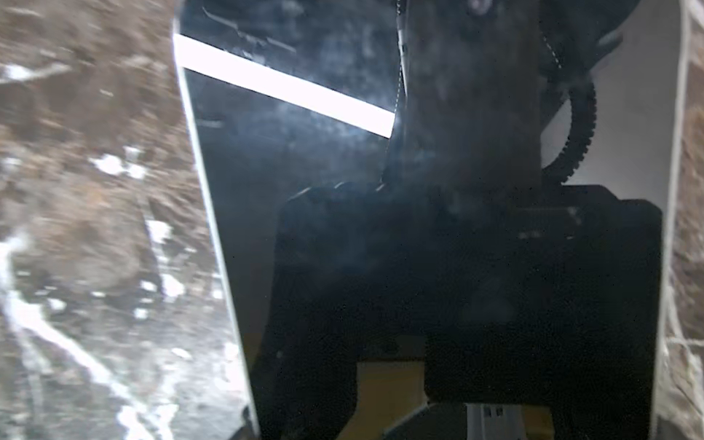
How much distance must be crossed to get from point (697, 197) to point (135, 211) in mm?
223

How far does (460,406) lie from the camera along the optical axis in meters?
0.084

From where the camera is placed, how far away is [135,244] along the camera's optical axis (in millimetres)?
228

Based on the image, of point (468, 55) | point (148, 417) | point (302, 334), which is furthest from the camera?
point (148, 417)

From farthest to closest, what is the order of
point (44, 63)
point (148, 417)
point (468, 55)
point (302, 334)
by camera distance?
point (44, 63) > point (148, 417) > point (302, 334) > point (468, 55)

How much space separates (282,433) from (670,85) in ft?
0.271

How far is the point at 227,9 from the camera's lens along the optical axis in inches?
2.73

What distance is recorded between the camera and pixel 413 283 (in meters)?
0.078

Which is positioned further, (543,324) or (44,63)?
(44,63)

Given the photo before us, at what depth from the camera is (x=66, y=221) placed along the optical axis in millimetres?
239

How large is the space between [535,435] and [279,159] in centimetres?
6.1

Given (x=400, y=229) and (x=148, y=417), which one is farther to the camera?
(x=148, y=417)

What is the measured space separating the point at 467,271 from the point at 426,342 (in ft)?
0.045

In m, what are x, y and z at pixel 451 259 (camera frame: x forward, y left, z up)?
(0.075, -0.016, -0.006)

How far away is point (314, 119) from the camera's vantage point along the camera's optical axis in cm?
7.2

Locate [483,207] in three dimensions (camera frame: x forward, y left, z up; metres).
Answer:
(0.071, -0.020, 0.002)

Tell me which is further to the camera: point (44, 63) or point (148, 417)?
point (44, 63)

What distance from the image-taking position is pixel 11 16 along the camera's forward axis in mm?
255

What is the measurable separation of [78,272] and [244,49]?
195mm

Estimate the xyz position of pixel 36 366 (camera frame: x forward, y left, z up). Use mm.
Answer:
(240, 125, -54)

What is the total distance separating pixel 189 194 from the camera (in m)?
0.221

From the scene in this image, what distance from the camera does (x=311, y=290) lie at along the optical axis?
3.23 inches

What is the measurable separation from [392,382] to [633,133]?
0.054 metres
